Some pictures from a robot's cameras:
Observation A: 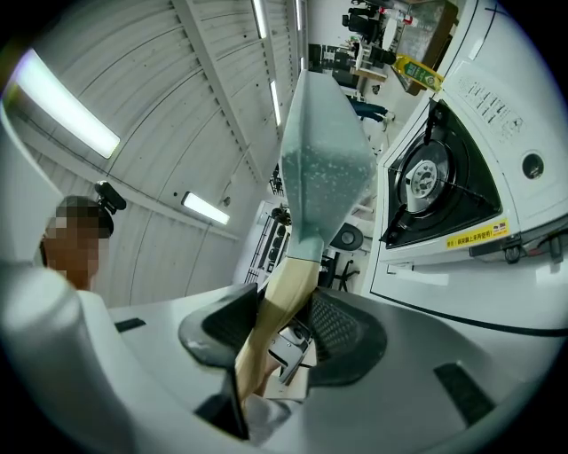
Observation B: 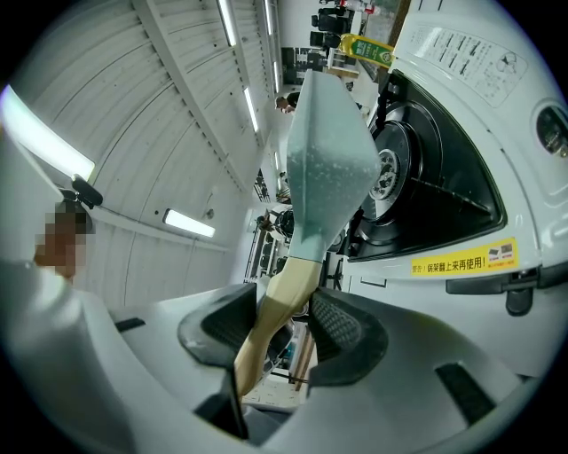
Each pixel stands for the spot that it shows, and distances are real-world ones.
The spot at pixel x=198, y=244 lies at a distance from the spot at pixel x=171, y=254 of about 0.55 m.
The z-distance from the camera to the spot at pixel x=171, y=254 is 1.86 m.
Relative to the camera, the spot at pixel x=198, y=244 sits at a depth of 2.33 m.
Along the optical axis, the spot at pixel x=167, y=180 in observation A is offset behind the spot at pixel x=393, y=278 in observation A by 1.16 m.
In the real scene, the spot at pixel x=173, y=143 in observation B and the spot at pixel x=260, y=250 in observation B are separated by 3.02 m, point to point.
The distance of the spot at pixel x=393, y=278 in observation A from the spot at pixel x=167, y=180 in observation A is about 2.33 m.
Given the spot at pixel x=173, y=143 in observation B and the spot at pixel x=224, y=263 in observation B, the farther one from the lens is the spot at pixel x=224, y=263 in observation B.
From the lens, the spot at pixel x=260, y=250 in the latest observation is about 3.58 m away.
